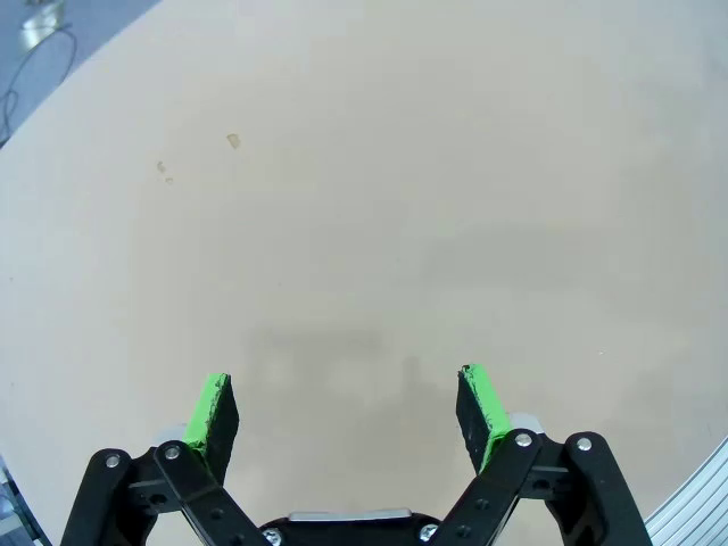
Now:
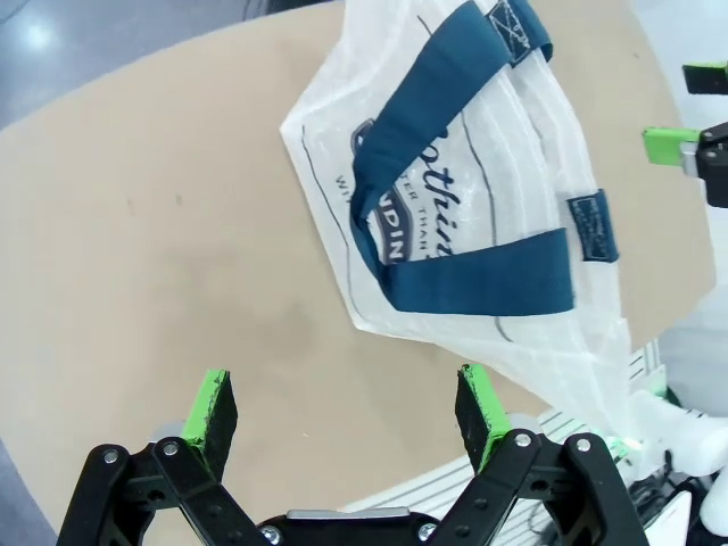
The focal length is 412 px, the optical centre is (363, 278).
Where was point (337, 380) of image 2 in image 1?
[553, 361]
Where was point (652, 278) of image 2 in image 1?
out of view
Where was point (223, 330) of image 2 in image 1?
[343, 321]
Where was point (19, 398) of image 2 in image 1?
[58, 490]
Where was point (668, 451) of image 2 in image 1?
out of view
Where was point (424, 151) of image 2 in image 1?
out of view
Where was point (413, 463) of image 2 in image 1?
[676, 463]
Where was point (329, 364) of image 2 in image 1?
[535, 336]
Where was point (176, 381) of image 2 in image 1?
[279, 428]
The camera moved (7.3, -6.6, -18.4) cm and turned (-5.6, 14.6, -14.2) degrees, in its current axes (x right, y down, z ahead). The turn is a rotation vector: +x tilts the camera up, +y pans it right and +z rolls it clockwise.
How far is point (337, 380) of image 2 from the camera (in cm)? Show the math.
Same point in image 1: (553, 361)
Lens distortion: too large to triangulate
Estimated depth ≈ 45.2 cm
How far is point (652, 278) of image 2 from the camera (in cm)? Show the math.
Same point in image 1: out of view, so can't triangulate
Estimated depth ≈ 53.7 cm
